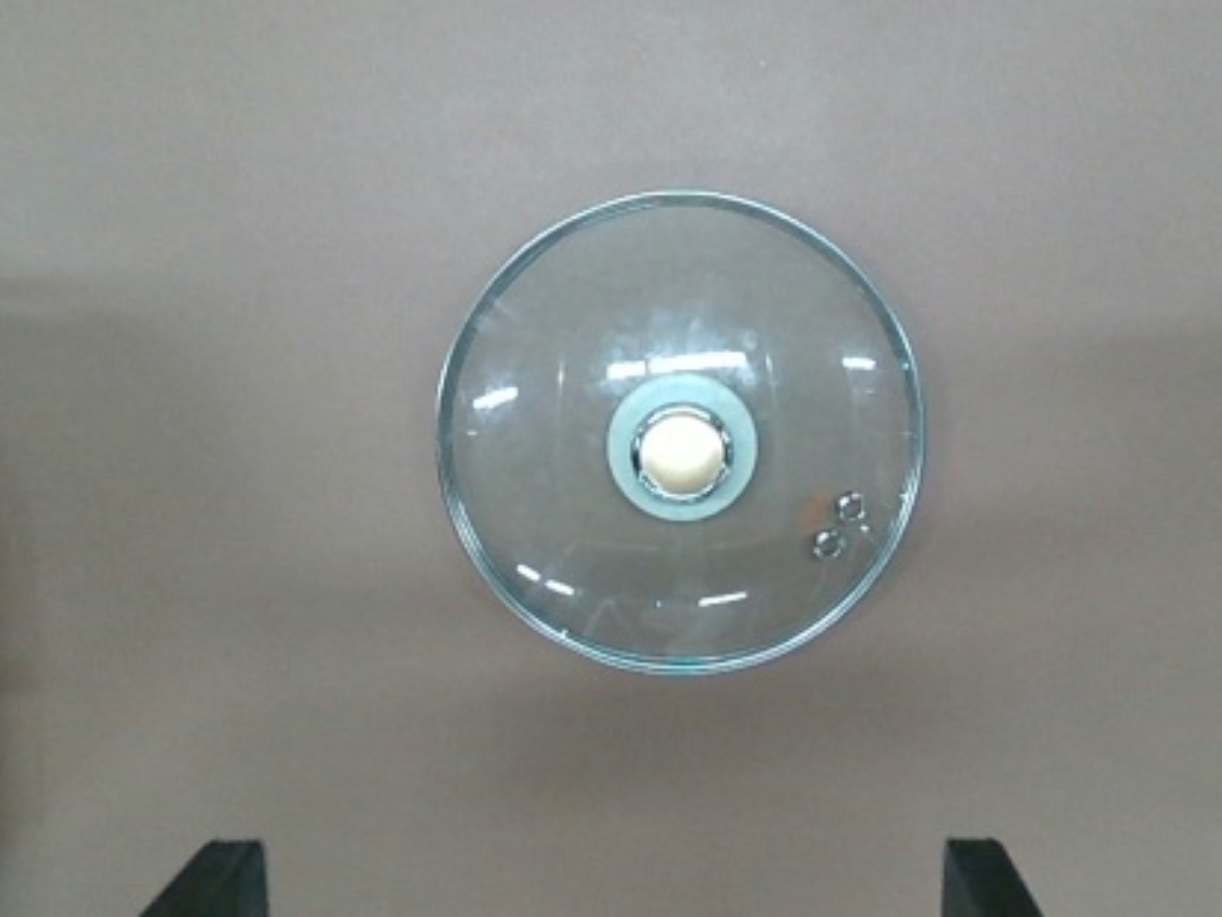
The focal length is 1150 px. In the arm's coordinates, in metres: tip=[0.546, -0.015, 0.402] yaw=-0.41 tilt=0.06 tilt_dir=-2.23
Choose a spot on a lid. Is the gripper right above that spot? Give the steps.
Lid: at (682, 421)
Going straight down, the gripper lands at: (669, 462)
Error right in the picture ≈ 0.006 m
Error up in the picture ≈ 0.018 m
Picture right, in the arm's axes = (cos(yaw), sin(yaw)) = (cos(-0.41), sin(-0.41)) = (0.917, -0.399)
Picture up, in the arm's axes = (-sin(yaw), cos(yaw)) = (0.399, 0.917)
Move = error right × picture right + error up × picture up = 0.006 × (0.917, -0.399) + 0.018 × (0.399, 0.917) = (0.013, 0.014) m
Target = tip + move = (0.546, -0.015) + (0.013, 0.014) = (0.559, -0.001) m
Distance to move = √(0.013² + 0.014²) = 0.019 m
Lined up (within 0.02 m)? 0.019 < 0.02, so yes
